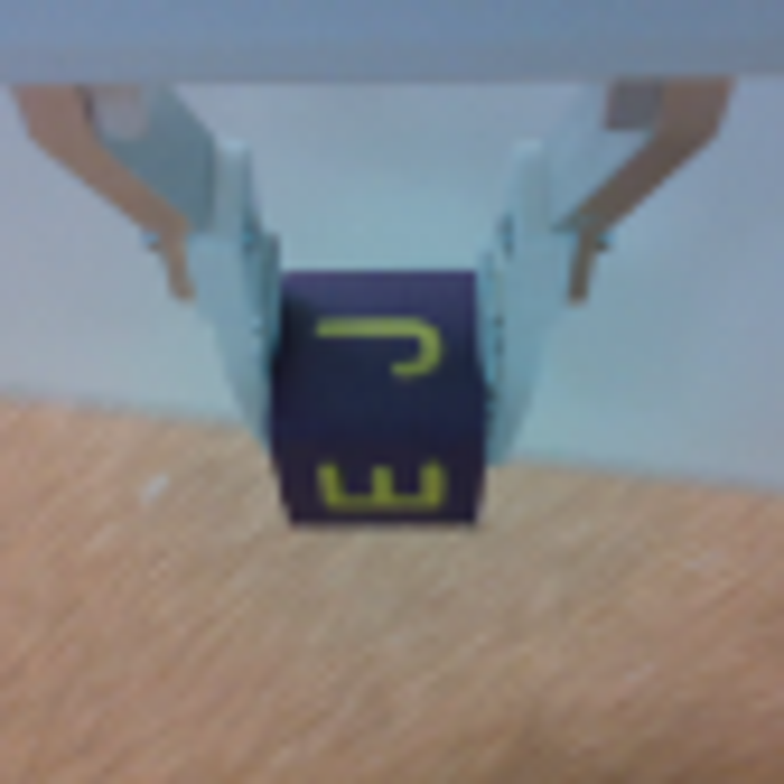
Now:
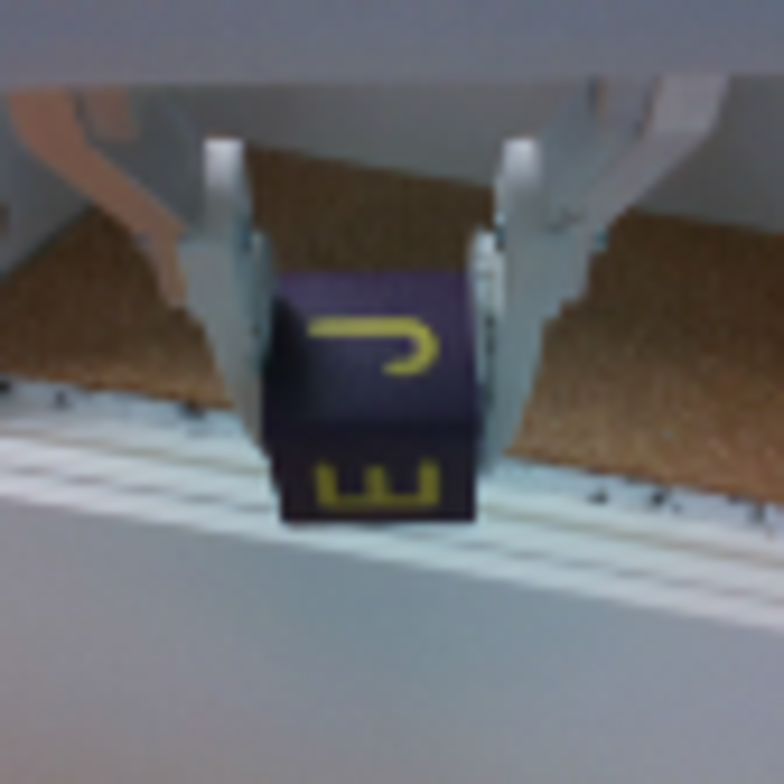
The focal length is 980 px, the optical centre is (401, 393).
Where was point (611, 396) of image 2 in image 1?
out of view
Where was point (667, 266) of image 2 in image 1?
out of view
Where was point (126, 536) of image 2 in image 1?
out of view
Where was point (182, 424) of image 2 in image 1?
out of view
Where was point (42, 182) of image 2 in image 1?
out of view
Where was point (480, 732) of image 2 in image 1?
out of view
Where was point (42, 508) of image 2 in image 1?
out of view
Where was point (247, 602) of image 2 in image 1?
out of view
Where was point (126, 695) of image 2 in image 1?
out of view
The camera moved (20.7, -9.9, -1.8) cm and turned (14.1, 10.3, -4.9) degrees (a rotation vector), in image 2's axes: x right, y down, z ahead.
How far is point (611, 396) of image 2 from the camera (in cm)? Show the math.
In image 1: out of view, so can't triangulate
Depth by eye ≈ 34.7 cm
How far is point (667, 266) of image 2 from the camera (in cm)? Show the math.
In image 1: out of view, so can't triangulate
Depth by eye ≈ 47.8 cm
